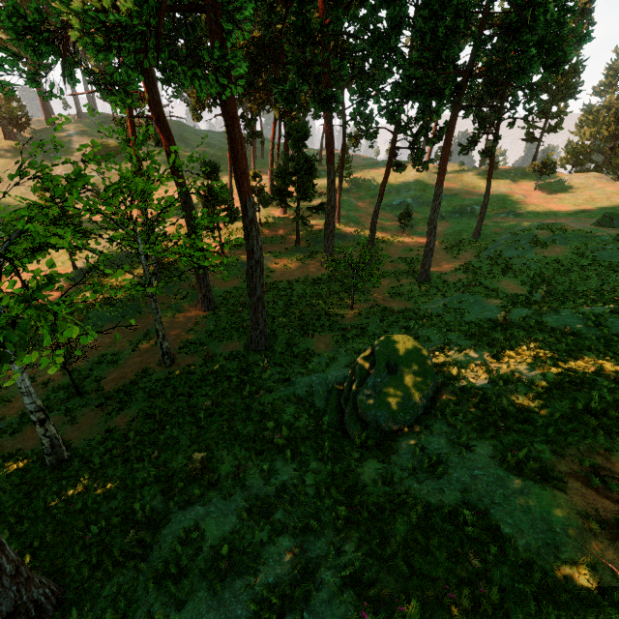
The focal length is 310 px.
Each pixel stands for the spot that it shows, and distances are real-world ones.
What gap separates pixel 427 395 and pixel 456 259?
82.5ft

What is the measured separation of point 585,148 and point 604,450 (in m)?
78.4

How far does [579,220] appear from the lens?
120 ft

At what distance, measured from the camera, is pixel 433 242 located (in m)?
24.9

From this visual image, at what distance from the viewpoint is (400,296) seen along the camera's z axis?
2425cm

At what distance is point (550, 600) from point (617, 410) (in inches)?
211

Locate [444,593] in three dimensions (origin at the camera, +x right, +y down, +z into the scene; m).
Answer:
(2.30, 4.85, 5.29)

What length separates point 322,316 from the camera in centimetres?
2209

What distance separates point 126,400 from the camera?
14531 millimetres

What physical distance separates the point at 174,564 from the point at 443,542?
19.7ft

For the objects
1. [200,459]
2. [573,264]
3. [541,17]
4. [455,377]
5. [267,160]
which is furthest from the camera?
[267,160]

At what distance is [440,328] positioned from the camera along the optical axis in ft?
54.2

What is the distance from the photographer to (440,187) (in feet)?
76.9

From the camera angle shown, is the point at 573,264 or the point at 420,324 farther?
the point at 573,264

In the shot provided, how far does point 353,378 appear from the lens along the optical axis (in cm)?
1095

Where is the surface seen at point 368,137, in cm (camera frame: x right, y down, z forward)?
(436, -1279, 2306)

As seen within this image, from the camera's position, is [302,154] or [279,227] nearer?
[302,154]

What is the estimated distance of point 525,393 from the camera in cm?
912

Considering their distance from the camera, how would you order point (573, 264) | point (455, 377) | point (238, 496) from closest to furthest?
point (238, 496), point (455, 377), point (573, 264)

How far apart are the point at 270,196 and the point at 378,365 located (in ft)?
84.0

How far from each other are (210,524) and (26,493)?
7.25m

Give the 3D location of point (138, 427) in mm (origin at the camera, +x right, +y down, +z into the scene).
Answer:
(-6959, 4830, 12617)

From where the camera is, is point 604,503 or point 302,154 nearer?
point 604,503
